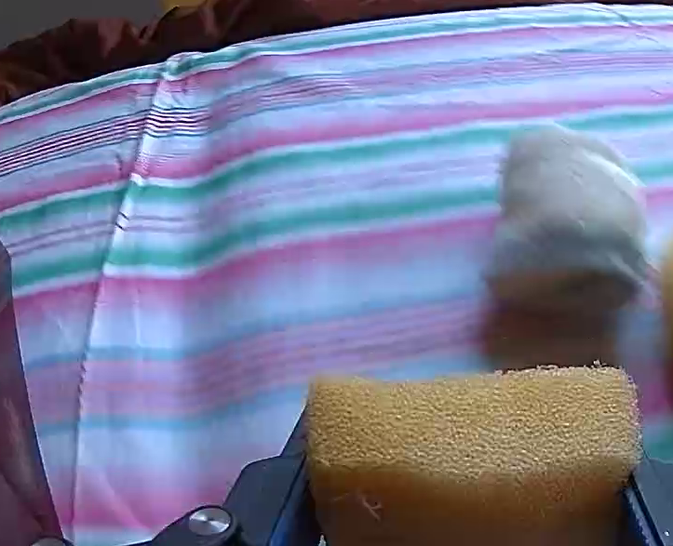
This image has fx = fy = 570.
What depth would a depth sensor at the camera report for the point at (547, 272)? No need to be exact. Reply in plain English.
The range from the camera to the point at (547, 272) is 18 centimeters.
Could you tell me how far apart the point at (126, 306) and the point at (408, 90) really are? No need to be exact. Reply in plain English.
In the real scene, the point at (126, 306) and the point at (408, 90) are separated by 20 centimeters, point to point.
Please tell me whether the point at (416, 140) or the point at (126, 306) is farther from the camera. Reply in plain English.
For the point at (416, 140) versus the point at (126, 306), the deeper object is the point at (416, 140).
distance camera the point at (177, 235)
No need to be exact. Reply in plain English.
Looking through the camera, the point at (177, 235) is about 26 centimeters away.
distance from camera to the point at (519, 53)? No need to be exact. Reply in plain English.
From the viewpoint of this photo, the point at (519, 53) is 34 centimeters away.
